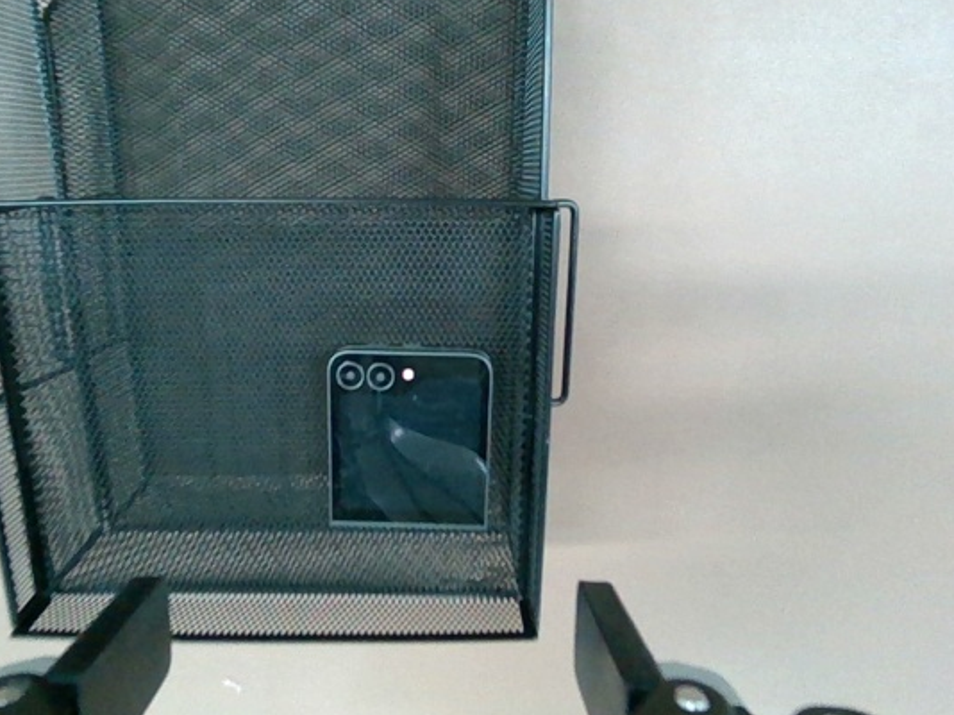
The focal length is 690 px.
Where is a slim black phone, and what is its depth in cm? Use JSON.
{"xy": [410, 410], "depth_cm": 30.3}
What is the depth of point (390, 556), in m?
0.372
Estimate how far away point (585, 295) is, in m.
0.430
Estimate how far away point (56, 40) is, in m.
0.347
